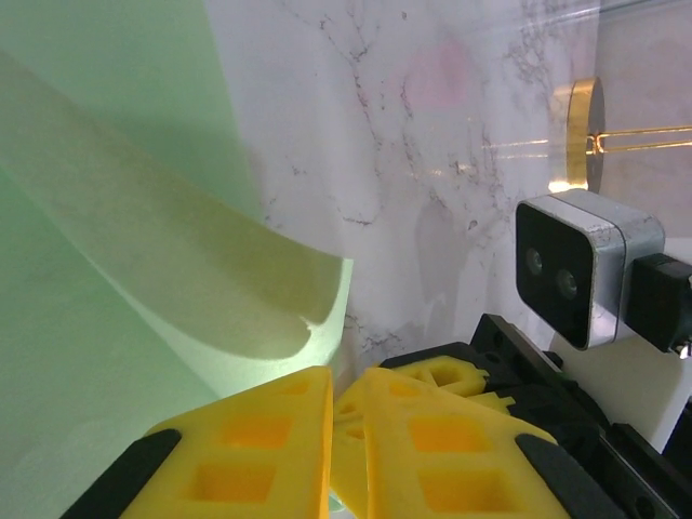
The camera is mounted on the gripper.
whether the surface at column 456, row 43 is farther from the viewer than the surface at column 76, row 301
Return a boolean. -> true
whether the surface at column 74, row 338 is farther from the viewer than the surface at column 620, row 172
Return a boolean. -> false
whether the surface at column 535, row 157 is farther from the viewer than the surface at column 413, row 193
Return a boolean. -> true
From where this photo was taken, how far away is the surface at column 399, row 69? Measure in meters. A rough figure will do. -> 0.18m
